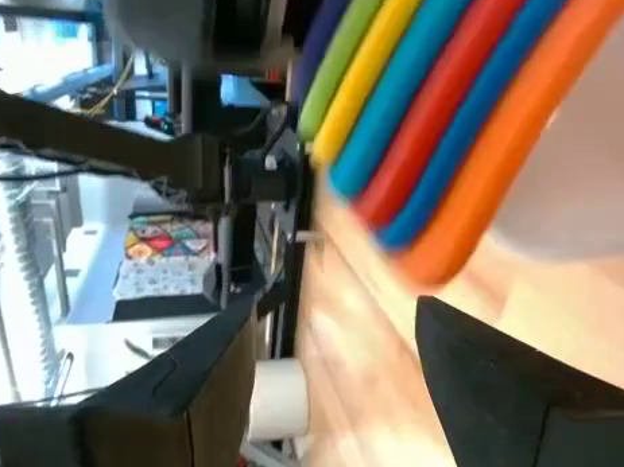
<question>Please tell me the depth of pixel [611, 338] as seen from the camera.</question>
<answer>16.0 cm</answer>
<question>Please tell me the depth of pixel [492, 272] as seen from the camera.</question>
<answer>22.1 cm</answer>
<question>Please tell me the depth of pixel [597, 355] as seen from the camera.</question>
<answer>16.5 cm</answer>
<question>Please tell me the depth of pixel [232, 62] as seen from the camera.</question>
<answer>6.7 cm</answer>
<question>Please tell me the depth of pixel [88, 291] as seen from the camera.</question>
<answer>453.9 cm</answer>
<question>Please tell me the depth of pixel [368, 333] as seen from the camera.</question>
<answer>36.8 cm</answer>
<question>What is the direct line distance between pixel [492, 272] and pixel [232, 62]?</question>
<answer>19.1 cm</answer>
